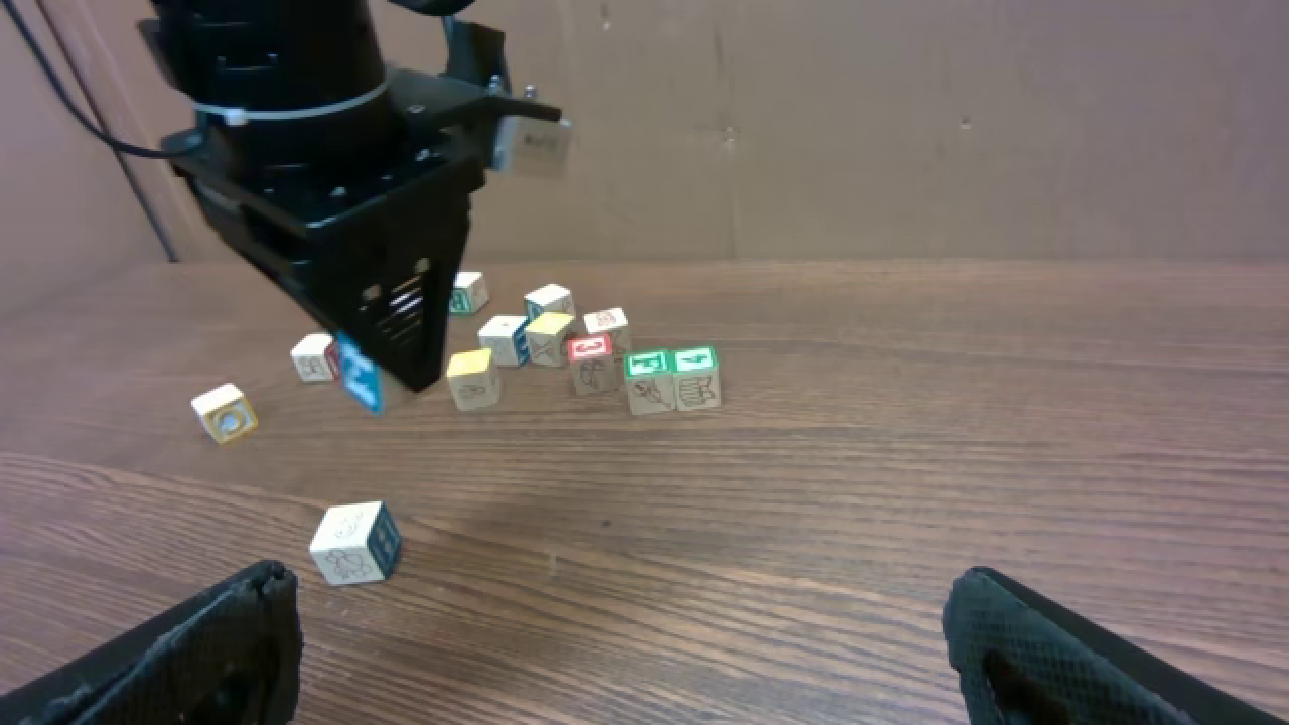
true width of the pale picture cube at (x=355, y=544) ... 44 millimetres
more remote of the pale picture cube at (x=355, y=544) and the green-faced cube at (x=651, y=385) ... the green-faced cube
